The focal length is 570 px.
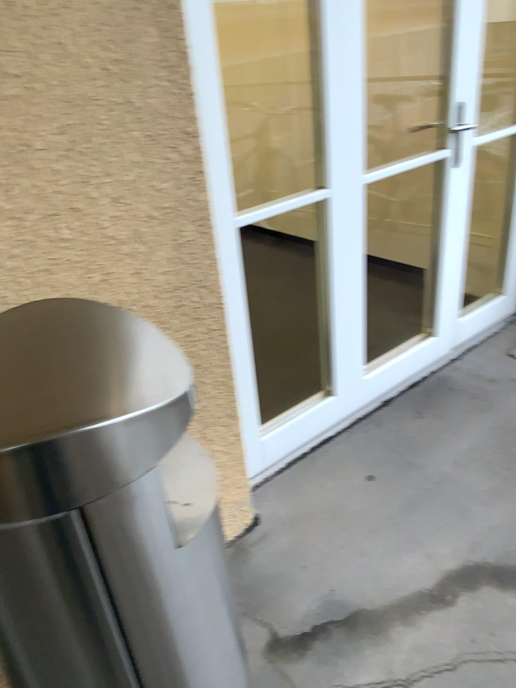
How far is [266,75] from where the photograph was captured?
12.8ft

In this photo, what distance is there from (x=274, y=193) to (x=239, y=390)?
9.28ft

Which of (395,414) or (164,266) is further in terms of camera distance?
(395,414)

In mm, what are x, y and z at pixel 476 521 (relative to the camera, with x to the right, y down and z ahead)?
(672, 567, 1751)

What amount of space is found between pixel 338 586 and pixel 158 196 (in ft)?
3.78

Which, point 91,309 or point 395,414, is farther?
point 395,414

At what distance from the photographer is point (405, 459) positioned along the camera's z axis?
6.64ft

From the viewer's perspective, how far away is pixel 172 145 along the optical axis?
1.23 m

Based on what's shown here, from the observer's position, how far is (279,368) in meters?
2.65

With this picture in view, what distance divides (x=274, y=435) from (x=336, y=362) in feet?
1.15

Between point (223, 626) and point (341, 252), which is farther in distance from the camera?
point (341, 252)

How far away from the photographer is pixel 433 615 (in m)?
1.50

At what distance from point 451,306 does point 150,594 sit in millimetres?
2008

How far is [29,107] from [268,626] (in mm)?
1348

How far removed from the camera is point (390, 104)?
3.23 meters

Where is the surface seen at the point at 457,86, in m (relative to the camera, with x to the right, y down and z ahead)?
(0.72, -0.90, 2.04)

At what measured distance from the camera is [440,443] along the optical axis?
6.84 feet

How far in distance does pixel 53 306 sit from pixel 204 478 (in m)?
0.36

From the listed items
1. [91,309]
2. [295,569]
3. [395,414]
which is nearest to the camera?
[91,309]

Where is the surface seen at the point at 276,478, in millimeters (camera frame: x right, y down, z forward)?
(70, 499, 2006)

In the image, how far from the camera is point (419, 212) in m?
3.38

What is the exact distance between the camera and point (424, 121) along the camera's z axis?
10.1 feet

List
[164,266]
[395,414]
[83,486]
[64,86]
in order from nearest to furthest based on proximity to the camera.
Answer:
[83,486]
[64,86]
[164,266]
[395,414]
